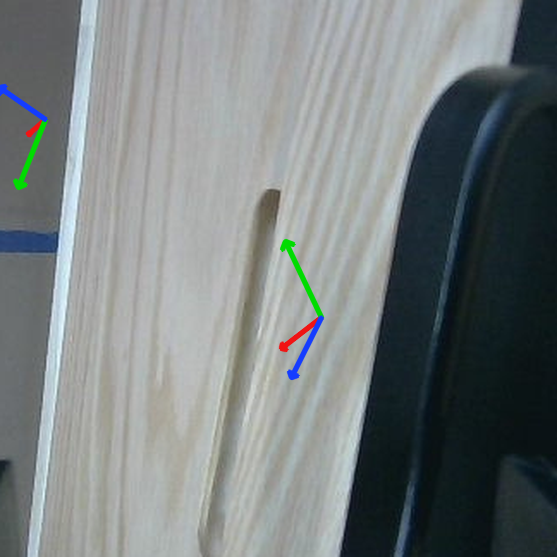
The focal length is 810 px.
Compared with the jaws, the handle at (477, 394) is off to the right.
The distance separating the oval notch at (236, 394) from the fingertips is 8 cm.
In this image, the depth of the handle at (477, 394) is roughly 14 cm.
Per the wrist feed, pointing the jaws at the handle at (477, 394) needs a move up.
